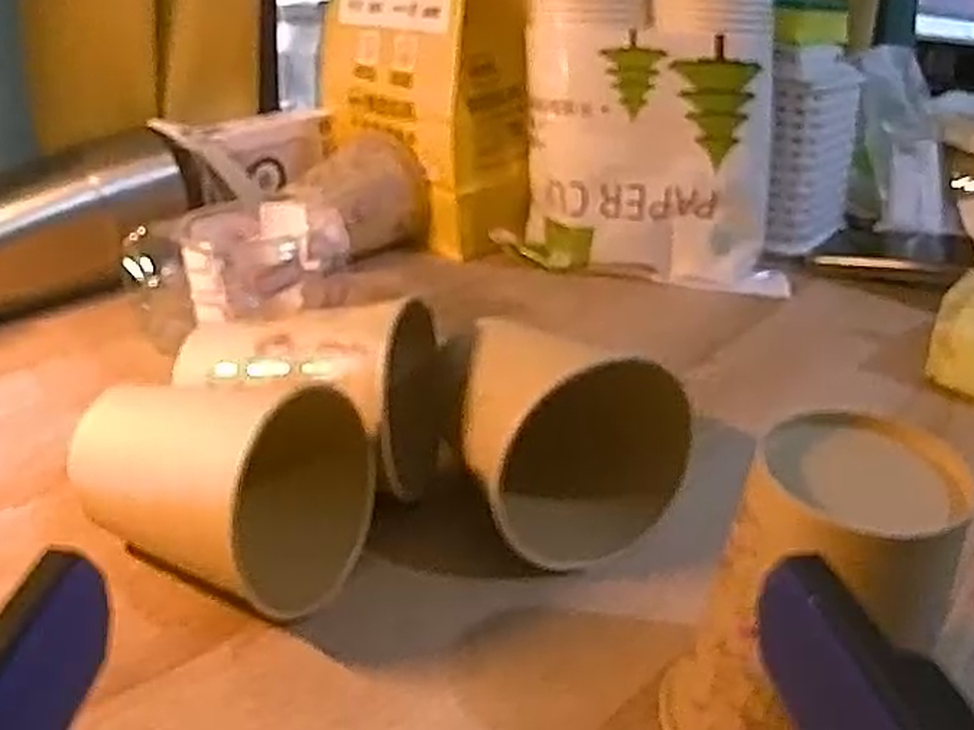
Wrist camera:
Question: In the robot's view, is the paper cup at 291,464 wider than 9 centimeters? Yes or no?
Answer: No.

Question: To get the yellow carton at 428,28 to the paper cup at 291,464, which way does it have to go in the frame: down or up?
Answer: Down.

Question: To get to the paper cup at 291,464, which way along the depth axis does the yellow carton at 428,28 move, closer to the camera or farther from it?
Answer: Closer.

